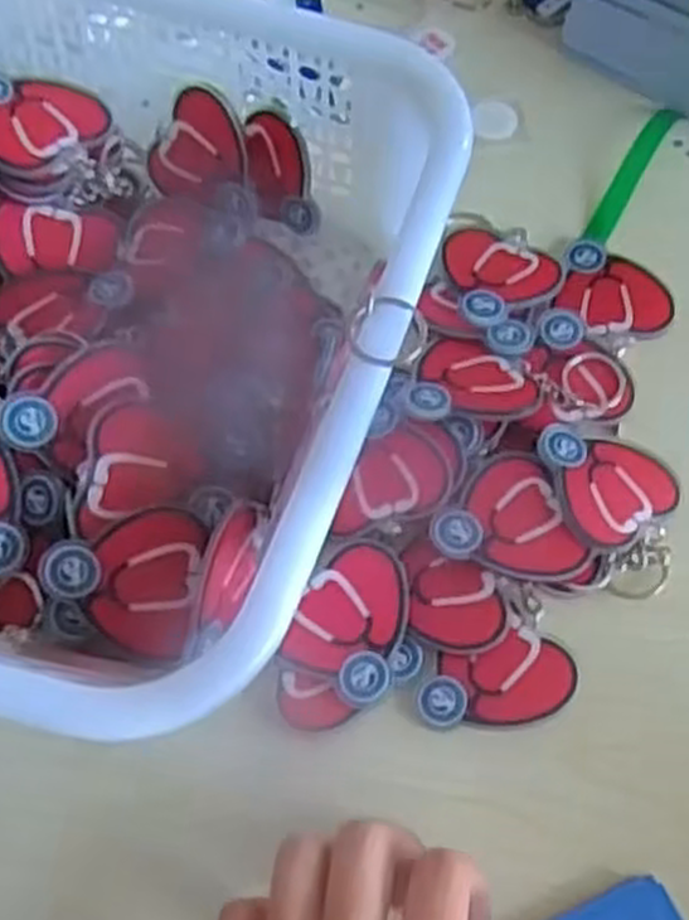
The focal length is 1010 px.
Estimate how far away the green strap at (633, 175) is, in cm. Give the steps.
Edges: (669, 109), (590, 242)
Actual size: about 6.8 cm
Apparent size = sqrt((669 - 590)^2 + (242 - 109)^2) = 155 px
Depth = focal length * actual size / apparent size = 1010 * 6.8 / 155 = 44.3 cm
